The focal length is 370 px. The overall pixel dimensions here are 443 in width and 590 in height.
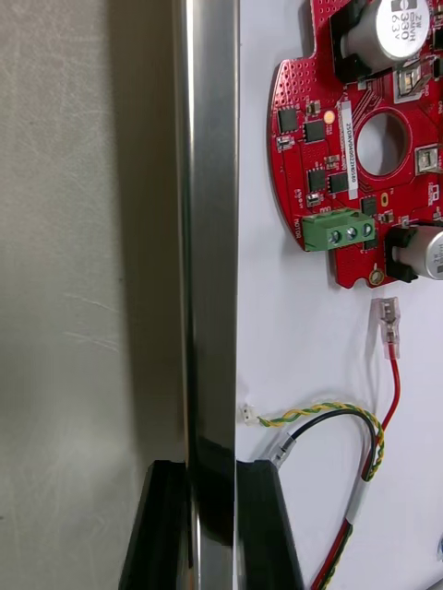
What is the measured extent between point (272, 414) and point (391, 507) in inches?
4.18

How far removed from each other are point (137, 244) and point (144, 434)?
0.058 m

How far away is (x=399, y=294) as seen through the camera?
0.496ft

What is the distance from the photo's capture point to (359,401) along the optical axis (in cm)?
16.0

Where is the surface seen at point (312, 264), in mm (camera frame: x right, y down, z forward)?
(35, -11, 130)

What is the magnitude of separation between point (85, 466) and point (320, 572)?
0.143m

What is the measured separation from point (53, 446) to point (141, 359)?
34mm

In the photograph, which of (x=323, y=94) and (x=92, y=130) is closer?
(x=92, y=130)

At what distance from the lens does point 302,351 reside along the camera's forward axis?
139 mm

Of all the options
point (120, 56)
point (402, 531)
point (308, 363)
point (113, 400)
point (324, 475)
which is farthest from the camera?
point (402, 531)

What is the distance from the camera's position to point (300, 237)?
0.405 ft

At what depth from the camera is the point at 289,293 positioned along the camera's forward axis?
129mm

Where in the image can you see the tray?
[208,230]

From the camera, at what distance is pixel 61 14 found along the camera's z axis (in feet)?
0.250

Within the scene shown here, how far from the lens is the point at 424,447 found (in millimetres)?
185

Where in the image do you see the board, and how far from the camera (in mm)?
[313,138], 109 mm

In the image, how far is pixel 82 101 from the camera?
8.2 centimetres

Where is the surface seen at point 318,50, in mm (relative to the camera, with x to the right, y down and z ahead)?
(30, -70, 104)

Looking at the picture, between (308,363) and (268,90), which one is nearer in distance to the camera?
(268,90)
